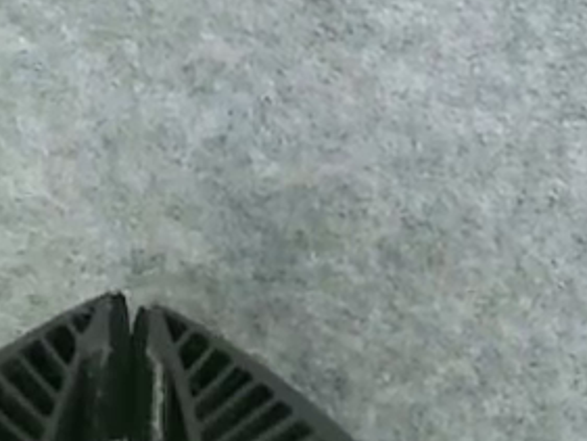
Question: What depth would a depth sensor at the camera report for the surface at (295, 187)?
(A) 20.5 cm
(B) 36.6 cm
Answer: (A)

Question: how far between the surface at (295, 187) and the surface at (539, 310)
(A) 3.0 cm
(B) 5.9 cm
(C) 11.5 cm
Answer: (B)

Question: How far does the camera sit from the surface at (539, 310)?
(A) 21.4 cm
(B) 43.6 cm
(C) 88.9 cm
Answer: (A)

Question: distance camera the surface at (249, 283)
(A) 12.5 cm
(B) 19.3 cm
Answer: (B)

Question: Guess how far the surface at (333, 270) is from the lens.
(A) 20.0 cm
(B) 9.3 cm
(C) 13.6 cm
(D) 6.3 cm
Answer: (A)

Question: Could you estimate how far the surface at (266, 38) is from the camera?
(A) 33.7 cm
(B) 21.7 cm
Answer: (B)

